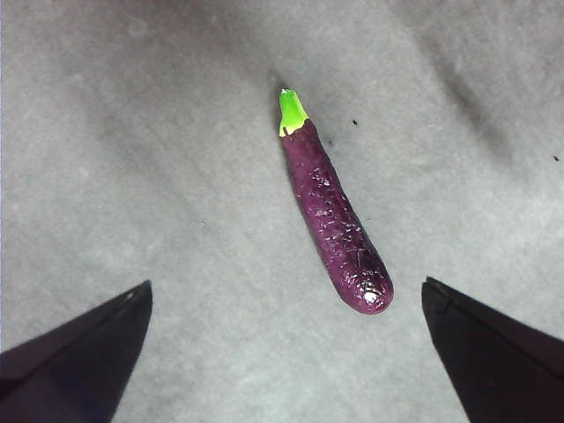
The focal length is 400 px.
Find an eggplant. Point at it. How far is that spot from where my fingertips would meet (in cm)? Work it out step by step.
Where the fingertips would meet: at (288, 292), depth ≈ 13.3 cm
Eggplant: at (355, 266), depth ≈ 28.2 cm
Ahead = object depth − fingertip depth = 28.2 − 13.3 = 14.9 cm
Right of the fingertips ≈ 4.7 cm
Down from the fingertips ≈ 1.2 cm
Total distance = √(ahead² + right² + down²) = √(14.9² + 4.7² + 1.2²) = 15.7 cm
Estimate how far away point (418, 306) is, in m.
0.32
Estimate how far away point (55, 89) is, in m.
0.30
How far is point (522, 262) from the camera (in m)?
0.32
